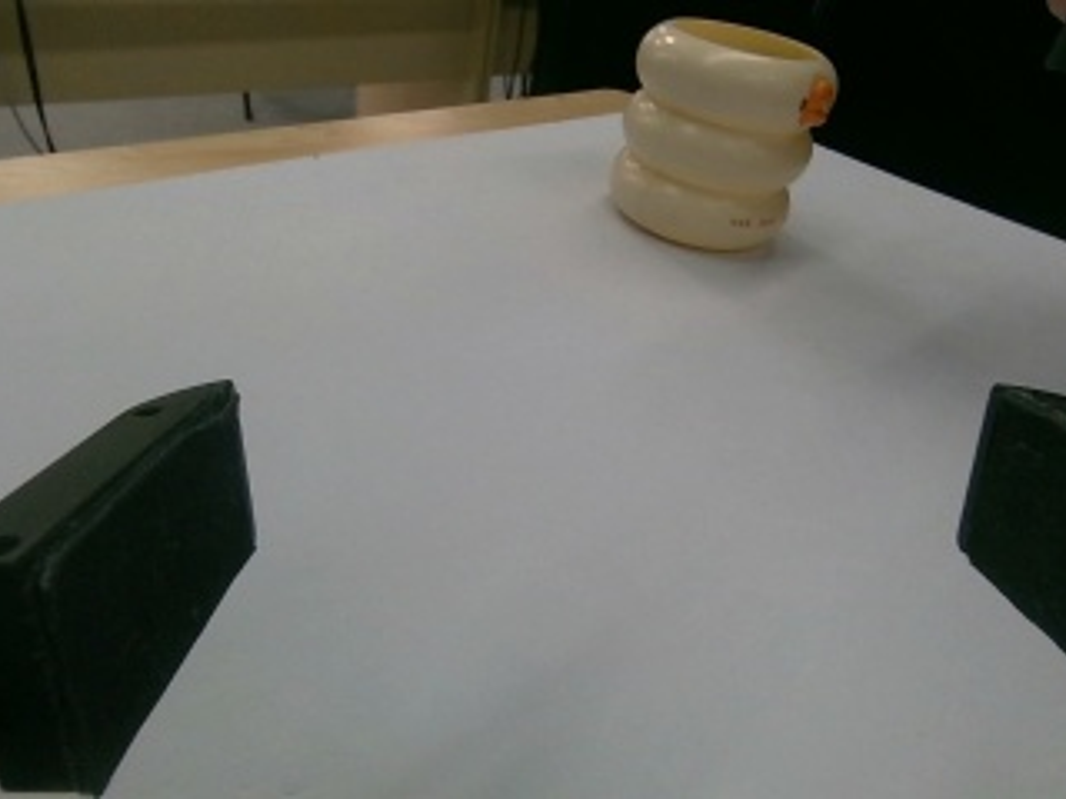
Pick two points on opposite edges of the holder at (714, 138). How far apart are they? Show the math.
Physical size ≈ 10.0 cm
Edge pixels: (623, 115), (812, 157)
Size in pixels = √((812 - 623)² + (157 - 115)²) = 194 px
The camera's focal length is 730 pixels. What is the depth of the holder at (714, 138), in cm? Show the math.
Depth = focal length × physical size / size in pixels = 730 × 10.0 / 194 = 37.6 cm
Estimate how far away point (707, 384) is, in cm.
29.5
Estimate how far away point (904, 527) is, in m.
0.246
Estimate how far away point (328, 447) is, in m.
0.232
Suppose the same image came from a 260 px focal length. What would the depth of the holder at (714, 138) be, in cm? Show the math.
Depth = focal length × physical size / size in pixels = 260 × 10.0 / 194 = 13.4 cm
